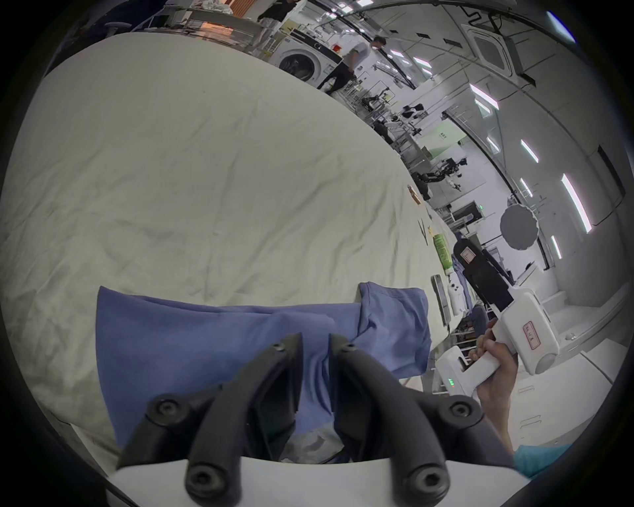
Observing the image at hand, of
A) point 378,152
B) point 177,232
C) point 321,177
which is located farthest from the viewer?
point 378,152

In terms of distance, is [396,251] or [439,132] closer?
[396,251]

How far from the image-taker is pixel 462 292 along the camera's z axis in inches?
23.27

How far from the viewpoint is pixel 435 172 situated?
3.573 meters

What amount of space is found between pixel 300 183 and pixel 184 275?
22.2 centimetres

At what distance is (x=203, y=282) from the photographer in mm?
149

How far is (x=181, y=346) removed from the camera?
0.350ft

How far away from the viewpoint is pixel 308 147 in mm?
354

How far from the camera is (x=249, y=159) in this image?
0.785ft

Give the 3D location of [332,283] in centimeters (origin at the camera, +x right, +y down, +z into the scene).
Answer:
(1.9, 4.0, 24.7)

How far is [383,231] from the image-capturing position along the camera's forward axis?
40.3cm

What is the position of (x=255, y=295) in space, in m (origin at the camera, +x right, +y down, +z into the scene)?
(-0.062, 0.041, 0.177)

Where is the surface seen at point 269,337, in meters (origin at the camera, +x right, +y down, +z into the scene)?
(-0.043, 0.075, 0.155)

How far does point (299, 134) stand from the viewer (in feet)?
1.172

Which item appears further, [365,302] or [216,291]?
[365,302]

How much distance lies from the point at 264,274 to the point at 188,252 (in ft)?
0.268

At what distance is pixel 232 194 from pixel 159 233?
9.7 cm

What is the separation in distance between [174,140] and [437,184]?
560.6cm

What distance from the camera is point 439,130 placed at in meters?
3.966

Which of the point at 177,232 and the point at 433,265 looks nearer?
the point at 177,232

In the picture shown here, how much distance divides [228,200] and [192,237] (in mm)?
64

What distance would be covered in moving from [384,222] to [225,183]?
357mm

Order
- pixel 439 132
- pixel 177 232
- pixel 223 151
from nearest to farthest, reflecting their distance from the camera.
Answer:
pixel 177 232 → pixel 223 151 → pixel 439 132
